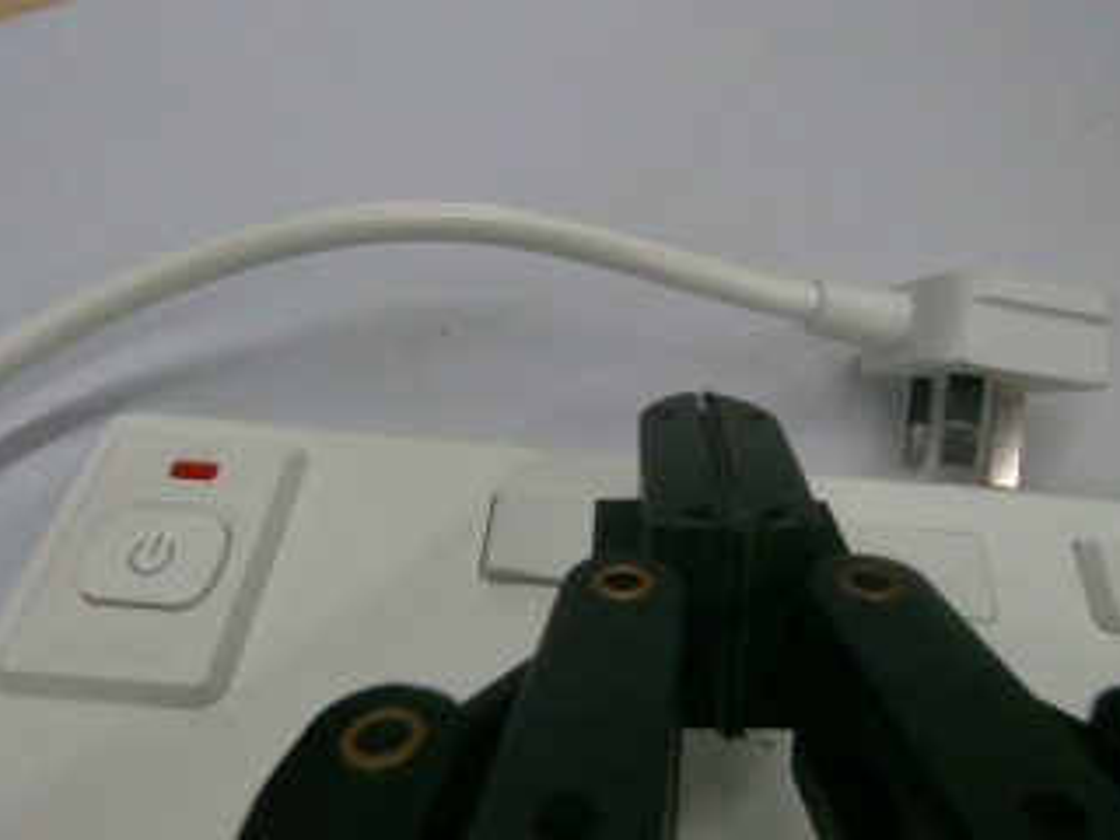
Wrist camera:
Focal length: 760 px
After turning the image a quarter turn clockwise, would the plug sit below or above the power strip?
below
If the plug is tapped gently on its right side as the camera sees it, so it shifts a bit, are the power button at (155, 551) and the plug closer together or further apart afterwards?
closer together
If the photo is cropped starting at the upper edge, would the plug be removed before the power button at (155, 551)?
yes
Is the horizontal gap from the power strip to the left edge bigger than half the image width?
no
